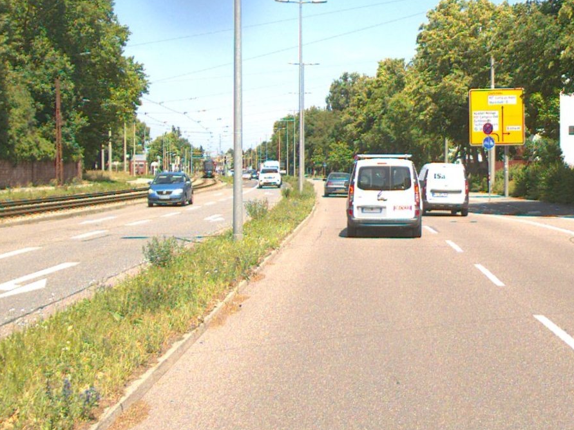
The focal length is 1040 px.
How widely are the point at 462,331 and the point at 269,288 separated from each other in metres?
4.02

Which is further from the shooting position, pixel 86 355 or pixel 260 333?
pixel 260 333

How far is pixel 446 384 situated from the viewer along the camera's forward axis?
750 cm

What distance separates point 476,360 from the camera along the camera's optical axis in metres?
8.41

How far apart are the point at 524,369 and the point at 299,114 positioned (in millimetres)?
38722

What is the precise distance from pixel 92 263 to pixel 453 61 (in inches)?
2396

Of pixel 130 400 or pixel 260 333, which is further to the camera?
pixel 260 333

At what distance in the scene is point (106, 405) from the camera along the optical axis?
244 inches

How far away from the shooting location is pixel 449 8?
75.5 metres

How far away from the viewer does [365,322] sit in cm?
1060

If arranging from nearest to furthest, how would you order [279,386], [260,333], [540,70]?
[279,386]
[260,333]
[540,70]

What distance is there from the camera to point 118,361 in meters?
7.34

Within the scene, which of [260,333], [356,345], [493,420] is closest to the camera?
[493,420]

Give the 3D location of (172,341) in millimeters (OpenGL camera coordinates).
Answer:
(-933, -989, -8731)

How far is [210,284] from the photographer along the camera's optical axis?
39.7 feet

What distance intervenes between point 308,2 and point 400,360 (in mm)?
39039

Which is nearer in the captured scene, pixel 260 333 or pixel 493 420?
pixel 493 420

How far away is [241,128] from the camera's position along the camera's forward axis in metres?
19.5

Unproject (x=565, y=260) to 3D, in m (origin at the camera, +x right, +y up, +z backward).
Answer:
(4.82, -0.75, -17.72)

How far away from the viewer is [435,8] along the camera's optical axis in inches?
3021

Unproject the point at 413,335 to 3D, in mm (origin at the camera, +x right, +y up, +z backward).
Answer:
(1185, -1085, -9764)

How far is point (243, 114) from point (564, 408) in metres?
13.3

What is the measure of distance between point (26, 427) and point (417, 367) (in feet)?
11.3
